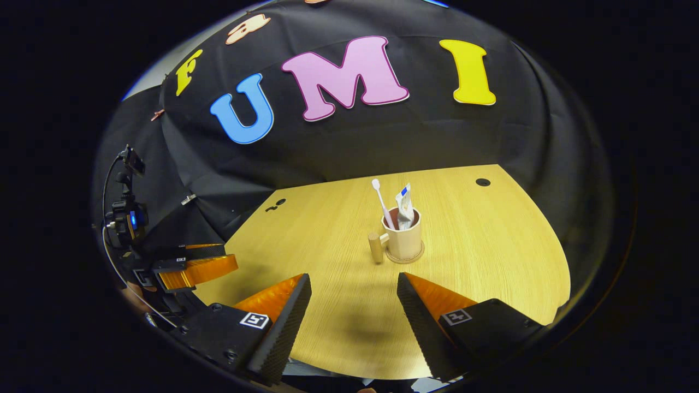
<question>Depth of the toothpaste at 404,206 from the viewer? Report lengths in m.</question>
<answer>0.295 metres</answer>
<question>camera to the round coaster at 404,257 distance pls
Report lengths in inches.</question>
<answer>13.3 inches</answer>
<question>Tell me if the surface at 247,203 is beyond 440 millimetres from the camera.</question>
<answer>Yes</answer>
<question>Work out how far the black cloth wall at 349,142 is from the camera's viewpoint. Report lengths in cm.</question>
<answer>61.2 centimetres</answer>
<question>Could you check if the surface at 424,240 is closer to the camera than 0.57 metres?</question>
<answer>Yes</answer>
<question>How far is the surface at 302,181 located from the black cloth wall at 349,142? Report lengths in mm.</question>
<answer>323 millimetres</answer>
